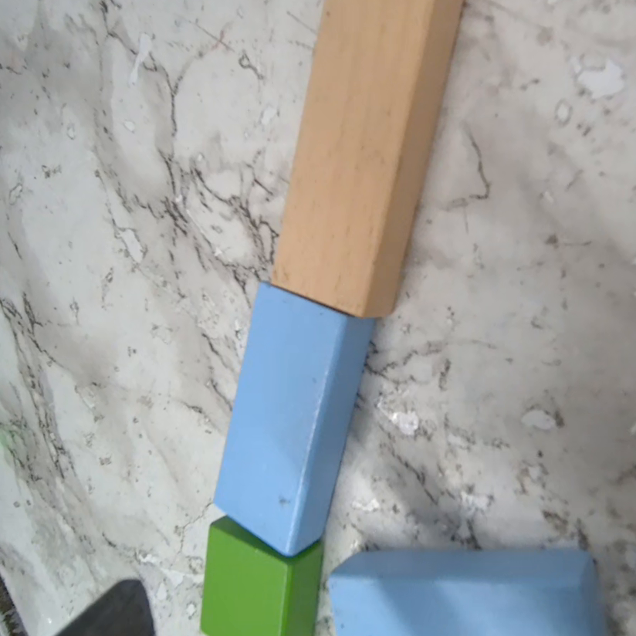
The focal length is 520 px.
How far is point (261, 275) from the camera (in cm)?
15.3
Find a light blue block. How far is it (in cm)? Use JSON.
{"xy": [292, 421], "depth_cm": 13.0}
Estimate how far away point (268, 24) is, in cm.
14.8
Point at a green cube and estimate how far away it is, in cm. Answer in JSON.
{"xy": [258, 603], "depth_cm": 13.7}
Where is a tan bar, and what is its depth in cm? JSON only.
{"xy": [378, 90], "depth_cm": 11.6}
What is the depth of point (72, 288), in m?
0.20
